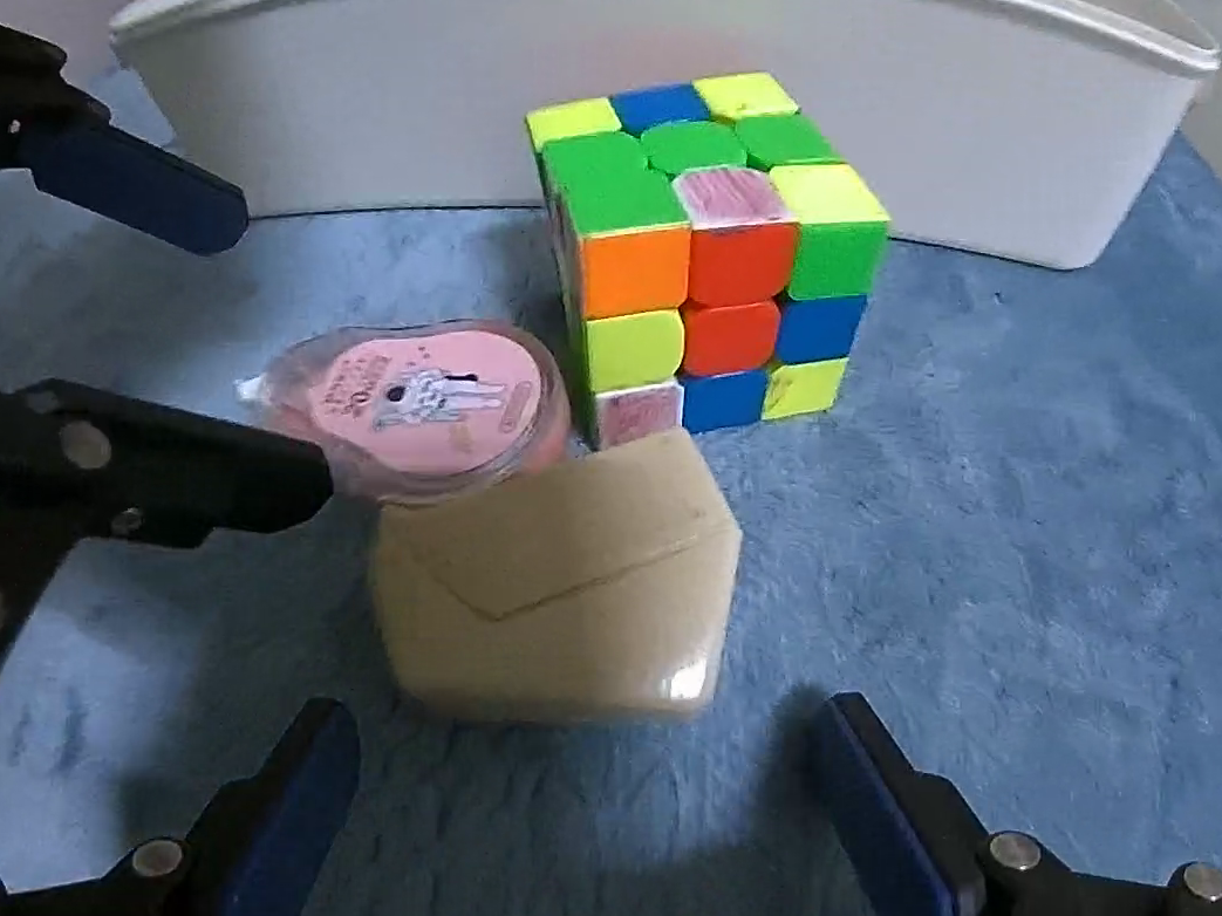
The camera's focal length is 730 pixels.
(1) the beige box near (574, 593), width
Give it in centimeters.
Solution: 5.4
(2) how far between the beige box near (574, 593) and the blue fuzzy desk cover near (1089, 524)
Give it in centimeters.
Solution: 11.1
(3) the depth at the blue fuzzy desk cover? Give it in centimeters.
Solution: 12.8
